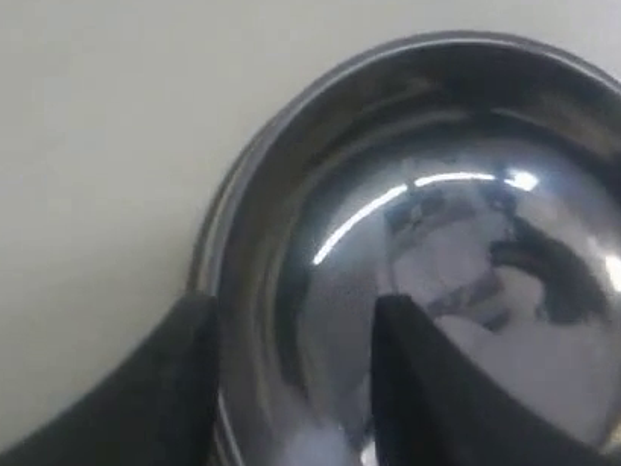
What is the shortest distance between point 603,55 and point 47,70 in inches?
8.27

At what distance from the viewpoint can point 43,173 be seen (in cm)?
22.7

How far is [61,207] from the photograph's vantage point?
227mm

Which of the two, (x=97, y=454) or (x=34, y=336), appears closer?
(x=97, y=454)

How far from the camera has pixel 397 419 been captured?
10.2 centimetres

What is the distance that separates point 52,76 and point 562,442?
202 mm

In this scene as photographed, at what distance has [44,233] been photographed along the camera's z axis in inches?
8.82

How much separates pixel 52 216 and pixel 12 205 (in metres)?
0.011

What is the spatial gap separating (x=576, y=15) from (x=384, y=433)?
237 mm

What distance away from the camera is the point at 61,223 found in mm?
226

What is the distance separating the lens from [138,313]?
0.228 meters

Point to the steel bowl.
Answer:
(512,240)

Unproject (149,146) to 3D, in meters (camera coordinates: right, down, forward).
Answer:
(-0.051, -0.028, 0.238)

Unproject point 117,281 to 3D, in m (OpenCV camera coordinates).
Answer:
(-0.058, 0.015, 0.228)

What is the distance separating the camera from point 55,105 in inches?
9.11

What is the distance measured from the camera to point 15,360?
8.52 inches
